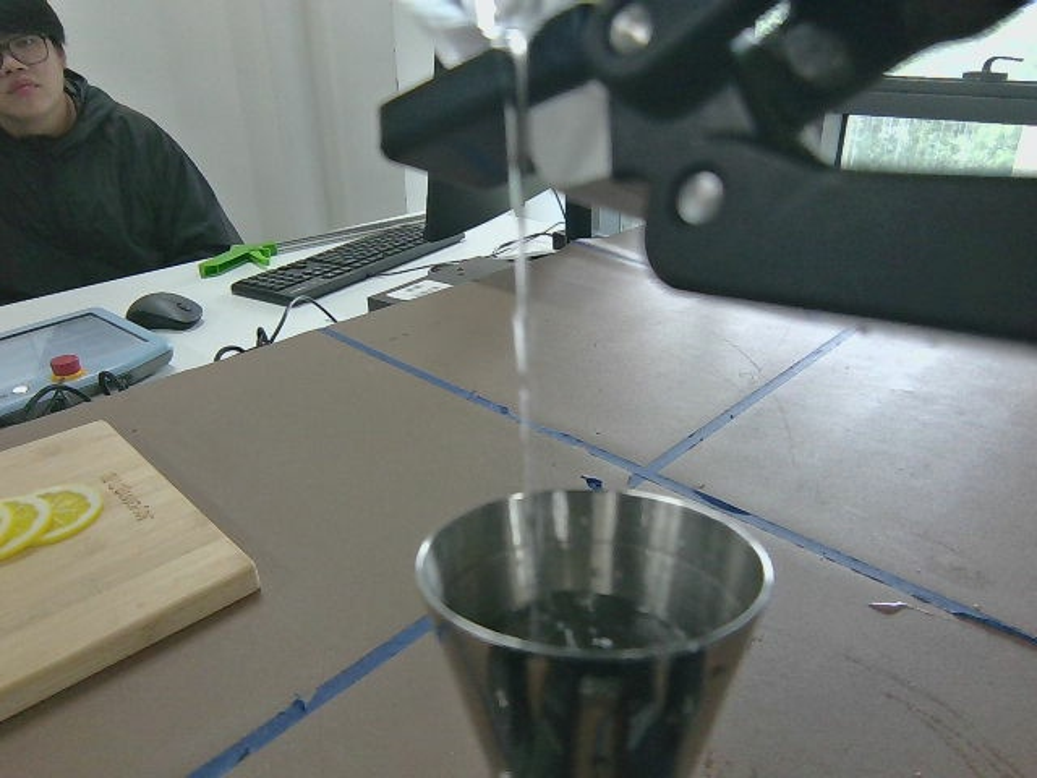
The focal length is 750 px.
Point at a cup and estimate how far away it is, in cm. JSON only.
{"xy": [595, 615], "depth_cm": 15.3}
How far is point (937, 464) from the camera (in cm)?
51.7
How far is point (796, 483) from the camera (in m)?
0.50
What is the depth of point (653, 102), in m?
0.08
